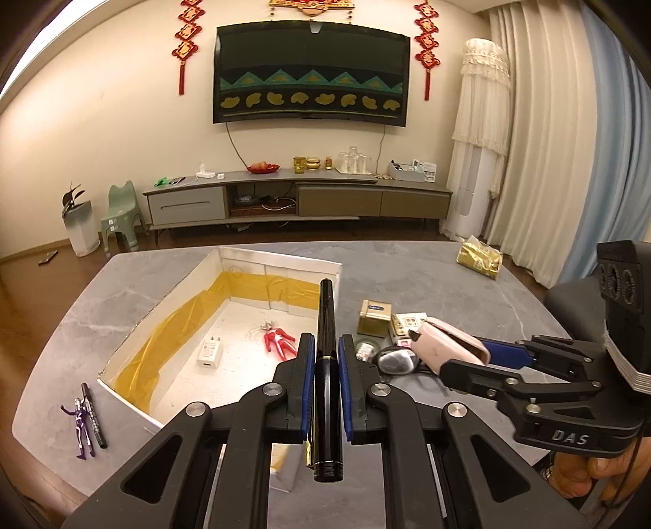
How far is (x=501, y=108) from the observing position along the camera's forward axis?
118.4 centimetres

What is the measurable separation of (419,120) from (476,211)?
88.6 cm

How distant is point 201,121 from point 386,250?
1.726 metres

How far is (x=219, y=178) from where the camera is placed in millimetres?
1515

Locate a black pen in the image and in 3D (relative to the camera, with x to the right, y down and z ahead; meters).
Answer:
(326, 326), at (0.001, 0.029, 0.142)

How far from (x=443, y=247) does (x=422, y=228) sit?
1.357 meters

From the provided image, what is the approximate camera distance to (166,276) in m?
0.541

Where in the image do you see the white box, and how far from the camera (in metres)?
(281, 260), 0.399 metres

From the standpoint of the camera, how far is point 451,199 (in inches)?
69.30

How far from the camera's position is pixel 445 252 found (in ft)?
2.341

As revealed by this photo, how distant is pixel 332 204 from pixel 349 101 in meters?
0.796

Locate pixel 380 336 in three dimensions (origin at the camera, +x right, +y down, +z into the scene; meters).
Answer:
(0.096, 0.106, 0.421)

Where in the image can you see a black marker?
(93, 416)

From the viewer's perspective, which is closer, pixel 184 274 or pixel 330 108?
pixel 184 274

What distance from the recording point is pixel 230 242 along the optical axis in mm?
1707

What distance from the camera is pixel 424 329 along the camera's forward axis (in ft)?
0.505

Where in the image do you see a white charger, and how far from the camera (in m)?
(210, 352), 0.344 m

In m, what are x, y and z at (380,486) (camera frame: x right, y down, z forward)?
(0.065, 0.248, 0.211)

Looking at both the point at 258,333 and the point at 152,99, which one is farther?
the point at 152,99

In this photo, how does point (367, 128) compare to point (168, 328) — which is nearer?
point (168, 328)

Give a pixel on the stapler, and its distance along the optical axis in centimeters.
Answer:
(448, 344), 14.2 centimeters

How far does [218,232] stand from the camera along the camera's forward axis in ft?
5.979
